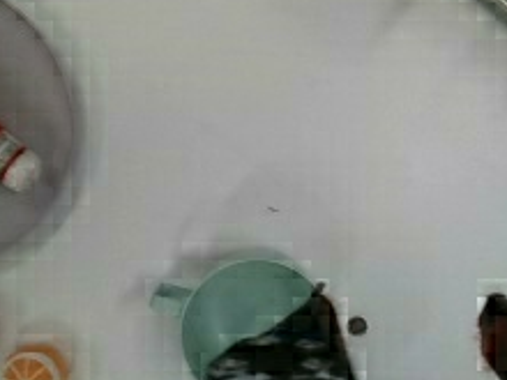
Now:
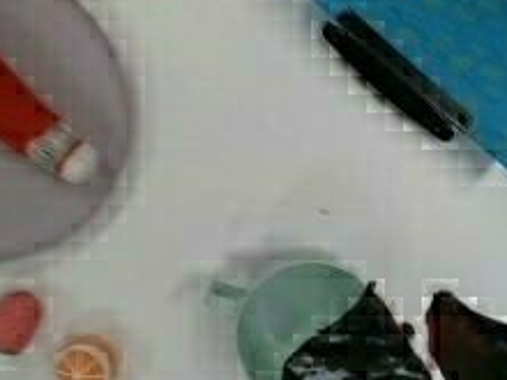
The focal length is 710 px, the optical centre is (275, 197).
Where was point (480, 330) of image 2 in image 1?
on the gripper
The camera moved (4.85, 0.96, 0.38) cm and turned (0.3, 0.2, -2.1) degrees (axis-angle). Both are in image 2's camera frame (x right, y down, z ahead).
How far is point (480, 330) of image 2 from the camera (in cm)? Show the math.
Same point in image 1: it moves with the camera, so can't triangulate
Depth: about 15.0 cm
